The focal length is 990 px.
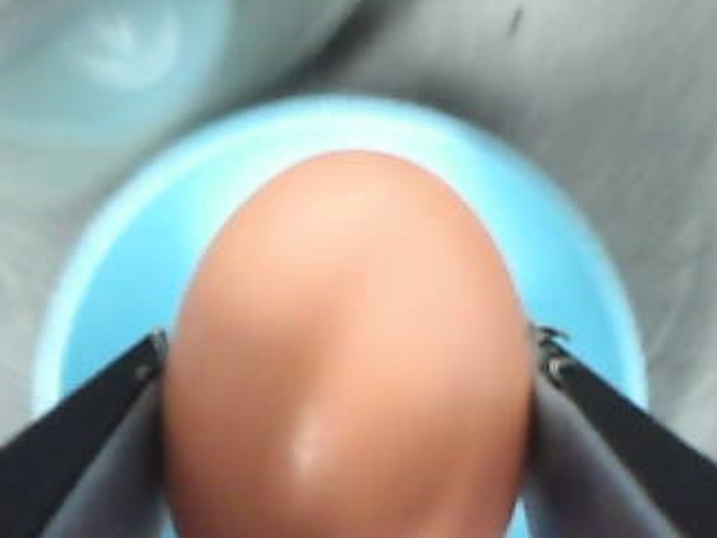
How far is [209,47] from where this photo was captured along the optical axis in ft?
0.567

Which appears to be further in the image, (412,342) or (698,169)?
(698,169)

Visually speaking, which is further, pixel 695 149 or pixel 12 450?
pixel 695 149

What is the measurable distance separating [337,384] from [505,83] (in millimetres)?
169

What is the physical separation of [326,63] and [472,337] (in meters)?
0.159

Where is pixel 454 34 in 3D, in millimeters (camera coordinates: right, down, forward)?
(25, -61, 253)

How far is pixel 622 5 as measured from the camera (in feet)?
0.827

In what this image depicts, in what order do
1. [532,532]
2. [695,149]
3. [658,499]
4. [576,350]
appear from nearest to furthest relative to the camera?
[658,499]
[532,532]
[576,350]
[695,149]

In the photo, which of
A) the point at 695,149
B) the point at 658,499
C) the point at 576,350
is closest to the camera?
the point at 658,499

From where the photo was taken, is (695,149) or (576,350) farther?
(695,149)

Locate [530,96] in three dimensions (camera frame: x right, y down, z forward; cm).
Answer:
(4.4, -4.4, 25.3)

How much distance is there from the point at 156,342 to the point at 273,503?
0.034 meters

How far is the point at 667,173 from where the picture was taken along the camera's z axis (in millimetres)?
252

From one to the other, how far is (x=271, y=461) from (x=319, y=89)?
16.7 cm

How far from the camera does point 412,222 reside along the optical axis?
0.365ft

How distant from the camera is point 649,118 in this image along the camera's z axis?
25.2 centimetres

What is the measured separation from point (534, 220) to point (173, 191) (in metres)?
0.077

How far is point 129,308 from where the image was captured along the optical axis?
0.228 metres

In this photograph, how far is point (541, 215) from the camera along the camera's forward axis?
0.689 feet

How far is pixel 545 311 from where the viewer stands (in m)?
0.229

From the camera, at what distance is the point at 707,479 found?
9.5 cm

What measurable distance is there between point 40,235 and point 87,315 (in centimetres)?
5.5

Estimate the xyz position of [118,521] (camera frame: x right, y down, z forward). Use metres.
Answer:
(-0.025, 0.026, 0.106)
